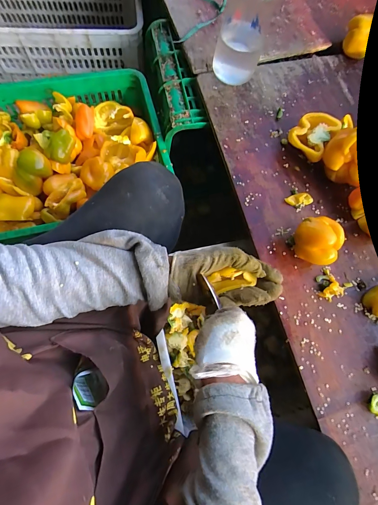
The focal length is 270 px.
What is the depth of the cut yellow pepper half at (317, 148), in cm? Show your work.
Endpoints: (334, 117), (306, 158)
Actual size ≈ 9.9 cm
Size in the image = √((334 − 306)² + (158 − 117)²) = 50 px
Depth = focal length × actual size / size in the image = 270 × 9.9 / 50 = 53.5 cm
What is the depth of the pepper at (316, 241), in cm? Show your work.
Endpoints: (293, 239), (345, 239)
Actual size ≈ 9.1 cm
Size in the image = 345 − 293 = 52 px
Depth = focal length × actual size / size in the image = 270 × 9.1 / 52 = 47.2 cm
